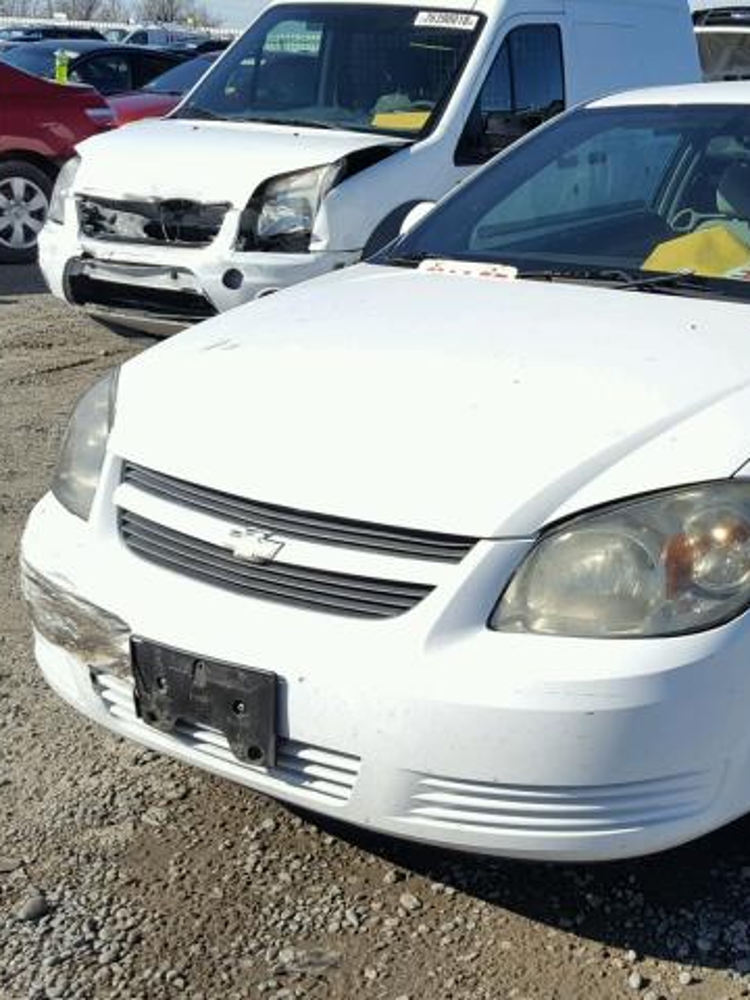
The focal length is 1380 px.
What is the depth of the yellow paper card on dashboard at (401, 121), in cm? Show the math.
Opposite edges: (370, 122), (429, 121)
Actual size ≈ 27.5 cm
Apparent size = √((429 − 370)² + (122 − 121)²) = 59 px
Distance from the camera = focal length × actual size / apparent size = 1380 × 27.5 / 59 = 643.2 cm
